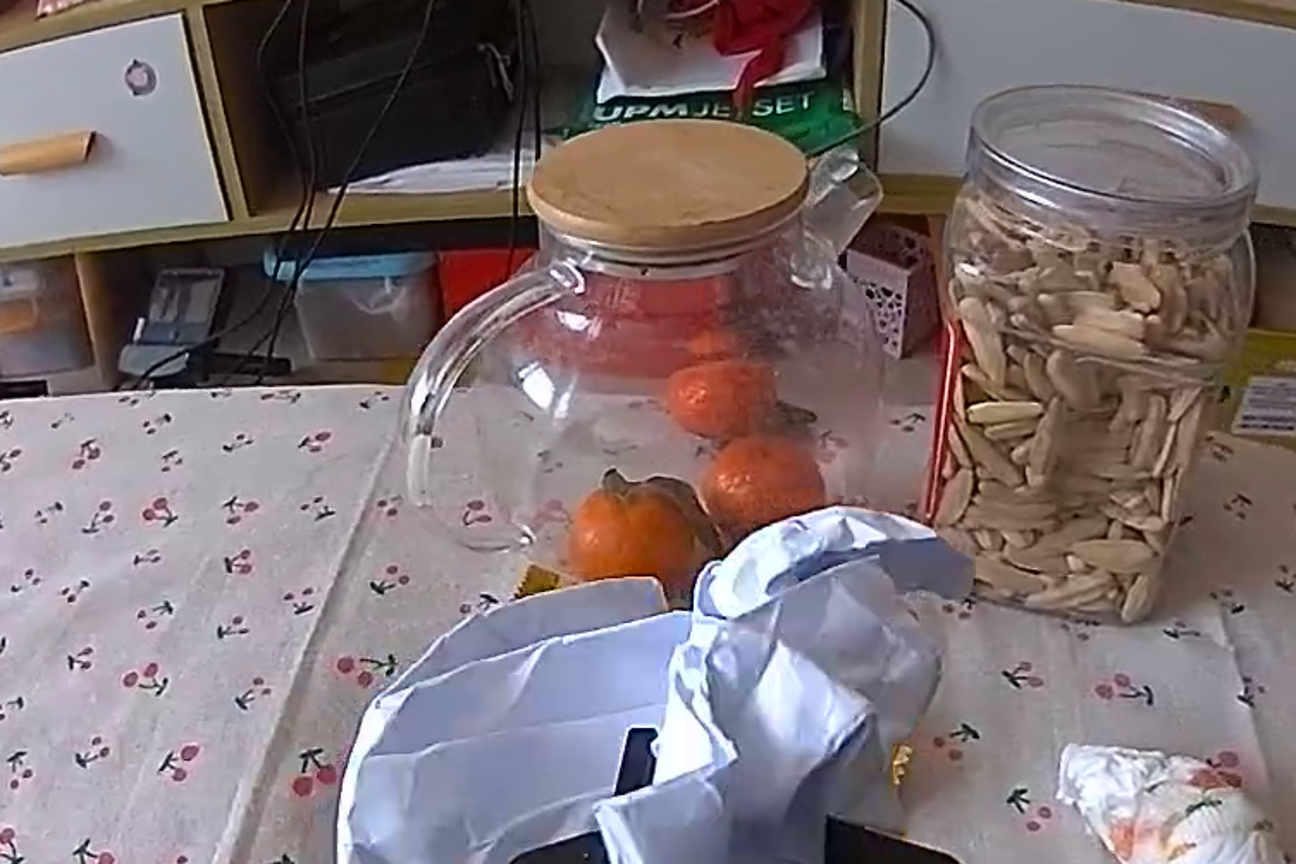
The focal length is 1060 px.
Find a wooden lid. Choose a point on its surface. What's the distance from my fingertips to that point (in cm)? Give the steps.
Where the fingertips would meet: pixel (734, 783), depth: about 13.1 cm
Wooden lid: pixel (646, 186), depth: about 29.8 cm
Forward = object depth - fingertip depth = 29.8 - 13.1 = 16.7 cm
Right of the fingertips: about -2.6 cm
Down from the fingertips: about -12.7 cm
Total distance = sqrt(forward^2 + right^2 + down^2) = sqrt(16.7^2 + (-2.6)^2 + (-12.7)^2) = 21.1 cm
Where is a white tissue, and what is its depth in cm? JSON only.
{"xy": [1200, 845], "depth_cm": 24.4}
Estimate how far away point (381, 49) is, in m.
0.795
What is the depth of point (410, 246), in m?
0.919
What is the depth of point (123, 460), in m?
0.396
